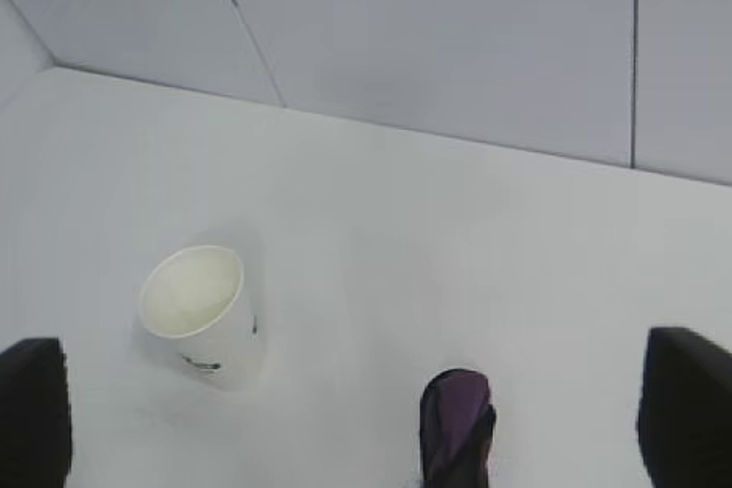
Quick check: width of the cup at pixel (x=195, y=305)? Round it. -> 8 centimeters
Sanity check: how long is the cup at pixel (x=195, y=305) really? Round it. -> 12 centimeters
